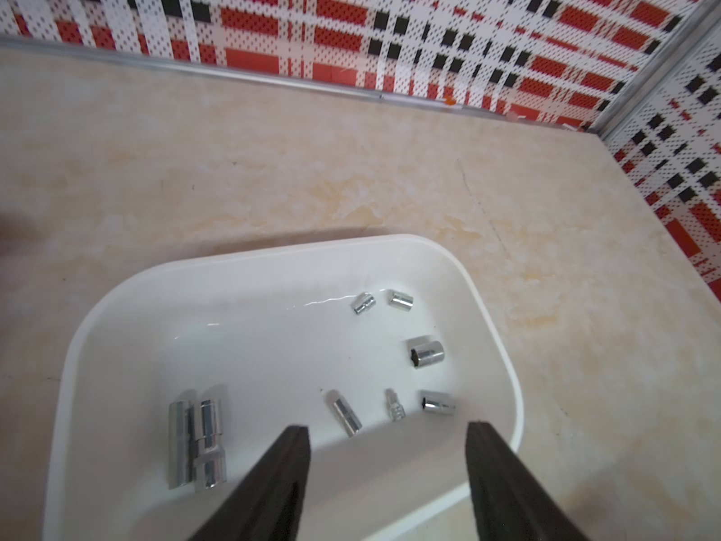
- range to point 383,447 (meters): 0.227
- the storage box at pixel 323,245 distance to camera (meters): 0.222
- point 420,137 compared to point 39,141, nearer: point 39,141
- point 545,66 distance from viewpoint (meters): 0.503
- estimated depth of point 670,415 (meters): 0.295
